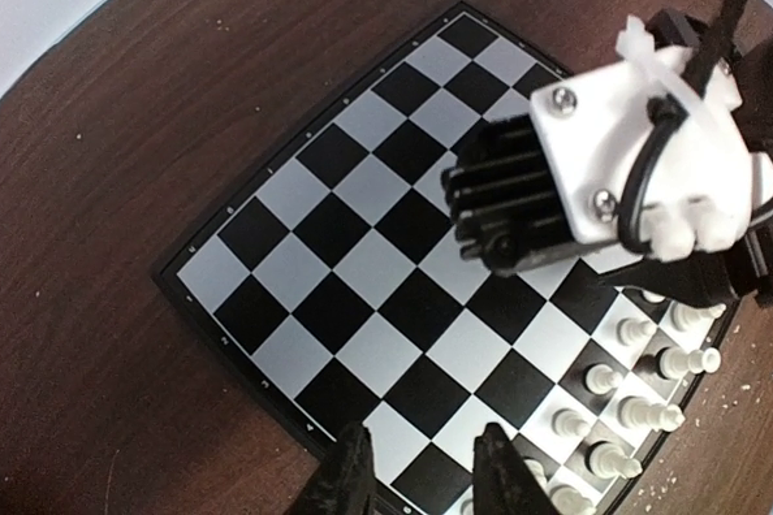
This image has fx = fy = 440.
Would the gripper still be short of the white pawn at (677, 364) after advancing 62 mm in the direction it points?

yes

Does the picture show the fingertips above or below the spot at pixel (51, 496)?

above

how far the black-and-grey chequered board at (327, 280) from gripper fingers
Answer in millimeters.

140

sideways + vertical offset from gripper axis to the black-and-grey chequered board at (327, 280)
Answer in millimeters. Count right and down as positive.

[-51, +36]

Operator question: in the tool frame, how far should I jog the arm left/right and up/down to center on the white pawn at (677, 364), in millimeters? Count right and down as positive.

[+139, +71]

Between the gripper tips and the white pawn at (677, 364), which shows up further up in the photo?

the white pawn at (677, 364)

